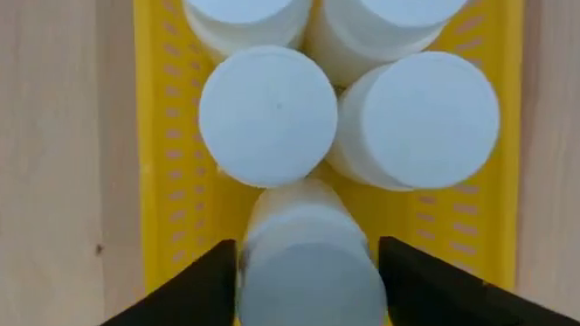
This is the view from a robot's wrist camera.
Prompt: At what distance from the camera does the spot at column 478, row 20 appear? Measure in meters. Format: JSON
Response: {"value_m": 0.124}

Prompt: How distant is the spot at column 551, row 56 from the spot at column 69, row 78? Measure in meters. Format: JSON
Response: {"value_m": 0.214}

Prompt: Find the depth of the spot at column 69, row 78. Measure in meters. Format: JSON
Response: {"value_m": 0.162}

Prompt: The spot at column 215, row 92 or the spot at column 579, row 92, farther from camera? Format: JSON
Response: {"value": "spot at column 579, row 92"}

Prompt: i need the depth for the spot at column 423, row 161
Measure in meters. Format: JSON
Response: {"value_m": 0.099}

